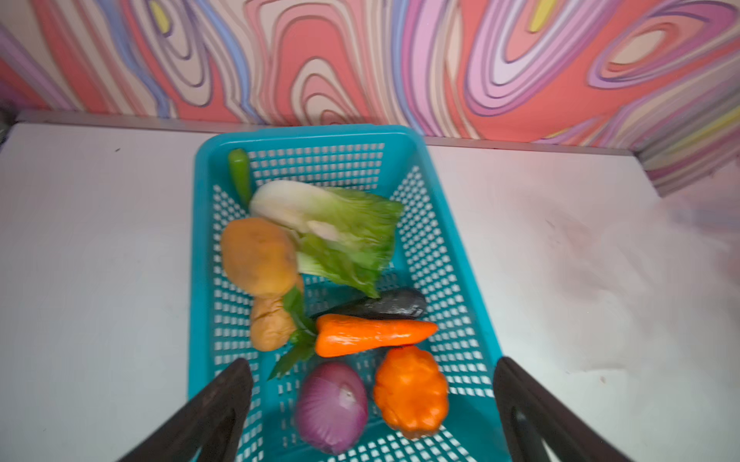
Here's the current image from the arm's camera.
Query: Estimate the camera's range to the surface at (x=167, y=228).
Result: 33.6 centimeters
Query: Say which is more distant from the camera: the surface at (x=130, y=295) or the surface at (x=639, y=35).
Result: the surface at (x=639, y=35)
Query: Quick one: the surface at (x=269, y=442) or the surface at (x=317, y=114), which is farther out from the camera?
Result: the surface at (x=317, y=114)
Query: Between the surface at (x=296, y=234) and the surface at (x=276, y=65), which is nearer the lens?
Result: the surface at (x=296, y=234)
